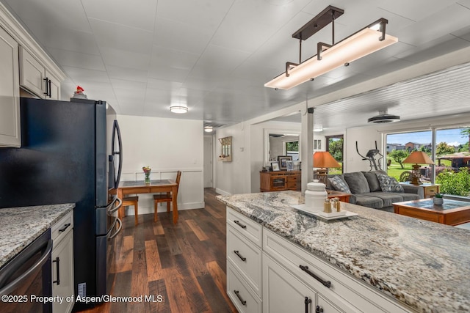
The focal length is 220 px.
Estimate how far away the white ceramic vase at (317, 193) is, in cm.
159.6
